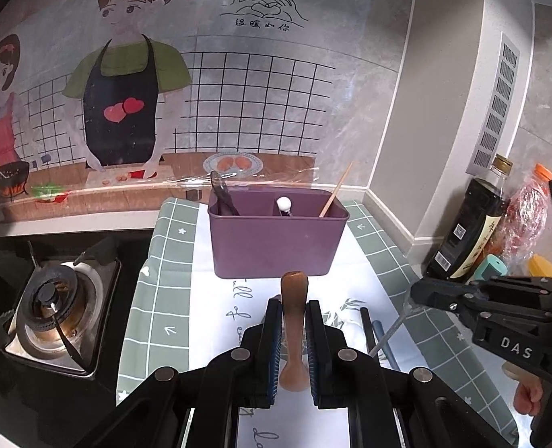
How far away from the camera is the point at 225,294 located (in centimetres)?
33.3

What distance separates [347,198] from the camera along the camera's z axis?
56.0cm

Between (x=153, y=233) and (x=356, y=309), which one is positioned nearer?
(x=356, y=309)

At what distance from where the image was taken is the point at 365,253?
0.43 meters

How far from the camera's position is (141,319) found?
10.33 inches

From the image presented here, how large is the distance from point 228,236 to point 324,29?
1.325ft

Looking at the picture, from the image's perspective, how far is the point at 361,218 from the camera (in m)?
0.51

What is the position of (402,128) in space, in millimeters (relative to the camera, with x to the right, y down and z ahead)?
(254, -200, 430)

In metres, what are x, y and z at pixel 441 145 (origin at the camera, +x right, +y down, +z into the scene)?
(0.275, -0.139, 0.335)

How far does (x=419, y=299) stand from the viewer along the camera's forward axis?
158mm

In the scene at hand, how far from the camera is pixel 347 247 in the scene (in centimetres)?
44.7

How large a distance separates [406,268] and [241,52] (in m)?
0.48

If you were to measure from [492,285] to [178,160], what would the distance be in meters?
0.51

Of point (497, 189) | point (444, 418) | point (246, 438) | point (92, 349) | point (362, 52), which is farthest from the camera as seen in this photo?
point (362, 52)

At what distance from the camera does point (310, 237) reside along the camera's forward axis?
0.34 metres

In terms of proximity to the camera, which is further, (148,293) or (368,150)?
(368,150)

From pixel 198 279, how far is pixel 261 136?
0.934 feet

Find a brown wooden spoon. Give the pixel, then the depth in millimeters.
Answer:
[294,323], 116 millimeters
